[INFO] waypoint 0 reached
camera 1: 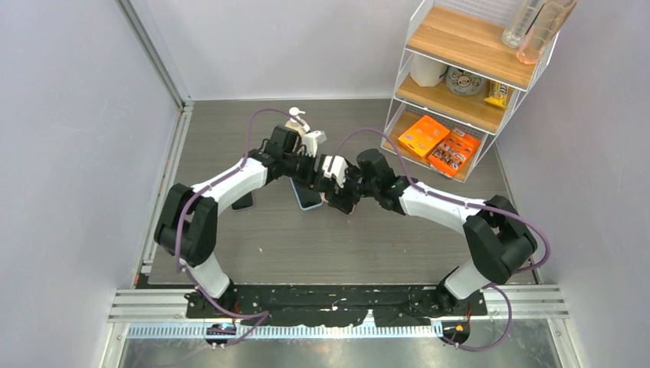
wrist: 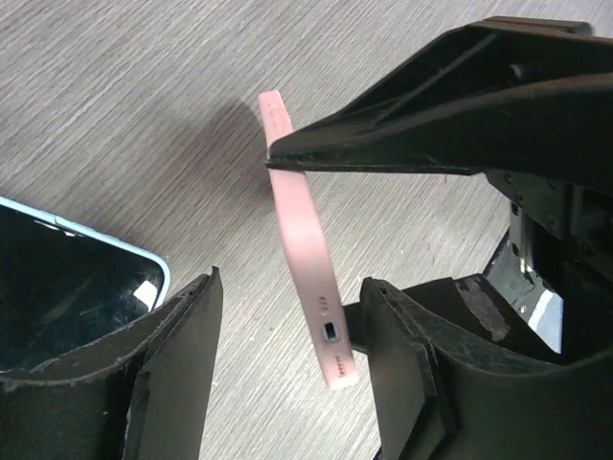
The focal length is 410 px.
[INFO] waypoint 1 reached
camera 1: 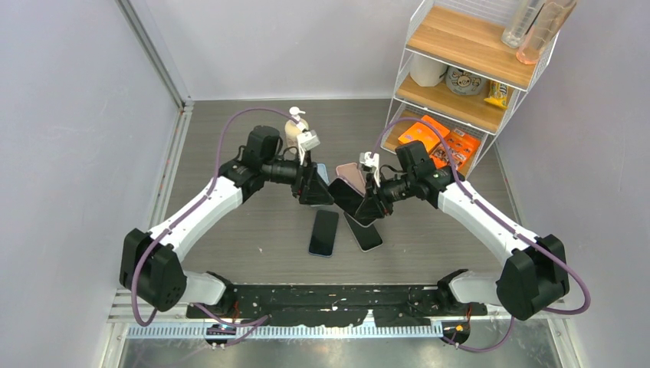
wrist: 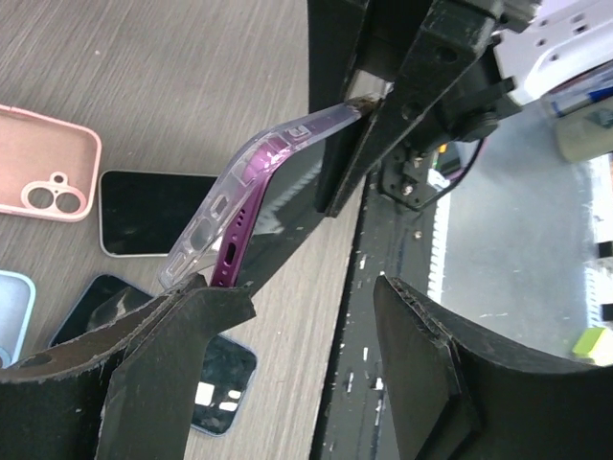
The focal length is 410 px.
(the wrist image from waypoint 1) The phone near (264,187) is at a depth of 139 mm.
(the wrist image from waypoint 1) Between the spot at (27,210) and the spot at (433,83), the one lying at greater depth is the spot at (27,210).
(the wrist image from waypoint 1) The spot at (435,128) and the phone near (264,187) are 387 mm apart.
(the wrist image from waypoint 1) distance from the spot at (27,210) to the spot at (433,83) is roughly 276 mm
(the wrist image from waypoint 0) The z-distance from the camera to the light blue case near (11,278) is 177 mm.
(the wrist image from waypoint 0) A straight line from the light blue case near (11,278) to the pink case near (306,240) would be 139 mm long.
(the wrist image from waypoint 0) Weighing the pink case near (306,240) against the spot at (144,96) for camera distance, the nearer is the pink case near (306,240).
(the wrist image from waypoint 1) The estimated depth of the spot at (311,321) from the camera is 395 mm.
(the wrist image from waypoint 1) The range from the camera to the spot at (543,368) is 63 mm.
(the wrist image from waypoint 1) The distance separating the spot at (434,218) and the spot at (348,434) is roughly 274 mm.
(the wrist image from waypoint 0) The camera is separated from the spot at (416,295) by 184 mm.
